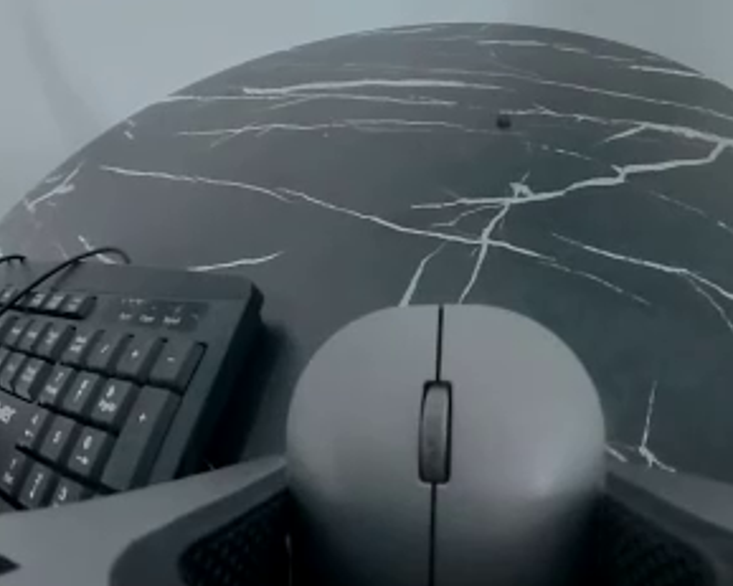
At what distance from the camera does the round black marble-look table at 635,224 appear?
Approximately 6.4 in
